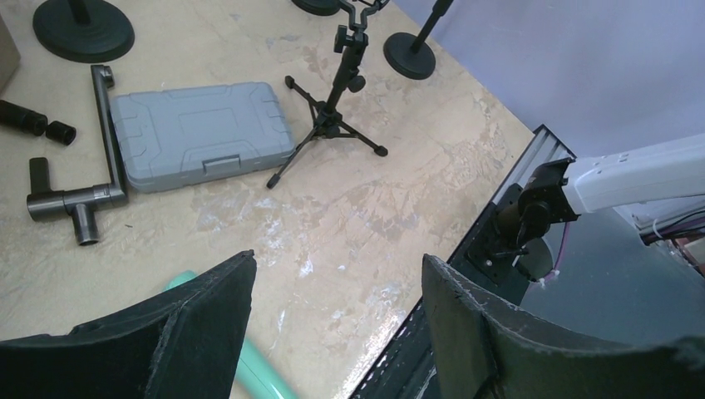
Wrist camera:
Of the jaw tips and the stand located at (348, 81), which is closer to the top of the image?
the stand located at (348, 81)
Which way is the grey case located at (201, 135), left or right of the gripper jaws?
left
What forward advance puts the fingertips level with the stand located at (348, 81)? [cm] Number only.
30.1
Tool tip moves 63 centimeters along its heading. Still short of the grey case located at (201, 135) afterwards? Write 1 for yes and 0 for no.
0
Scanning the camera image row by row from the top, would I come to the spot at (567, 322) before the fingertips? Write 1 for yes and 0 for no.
0
